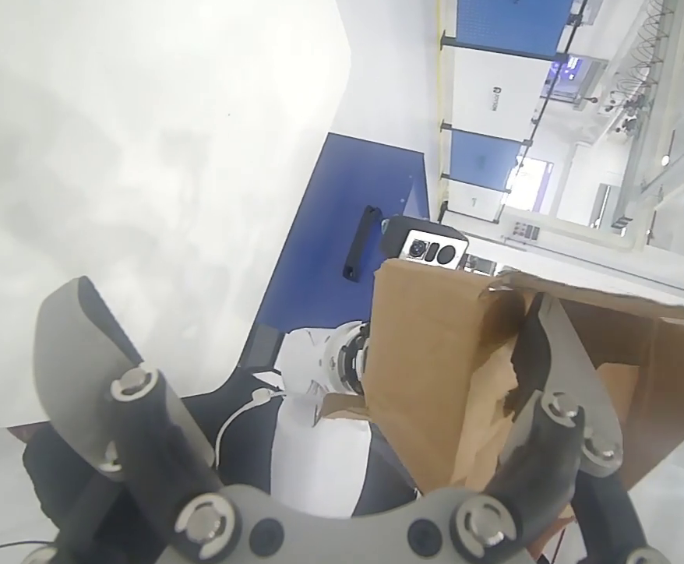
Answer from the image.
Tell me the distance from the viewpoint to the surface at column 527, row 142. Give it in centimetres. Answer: 438.2 centimetres
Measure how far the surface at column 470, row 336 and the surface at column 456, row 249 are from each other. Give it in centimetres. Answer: 19.1 centimetres
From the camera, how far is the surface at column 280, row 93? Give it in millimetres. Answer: 481 millimetres
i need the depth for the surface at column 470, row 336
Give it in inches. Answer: 5.2 inches
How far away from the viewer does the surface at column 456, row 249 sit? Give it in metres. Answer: 0.309 metres
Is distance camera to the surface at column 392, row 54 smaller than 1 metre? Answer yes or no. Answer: no
